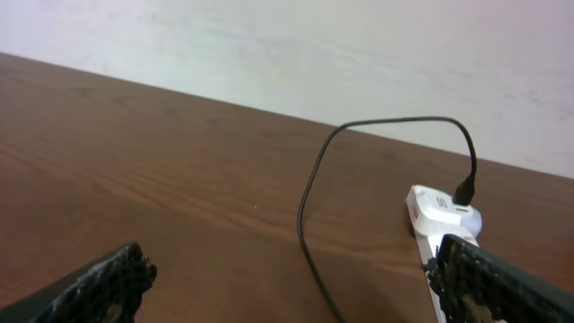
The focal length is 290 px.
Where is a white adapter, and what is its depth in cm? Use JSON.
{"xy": [441, 218], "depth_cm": 31.8}
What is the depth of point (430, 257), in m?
0.311
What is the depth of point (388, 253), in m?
0.323
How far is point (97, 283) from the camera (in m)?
0.069
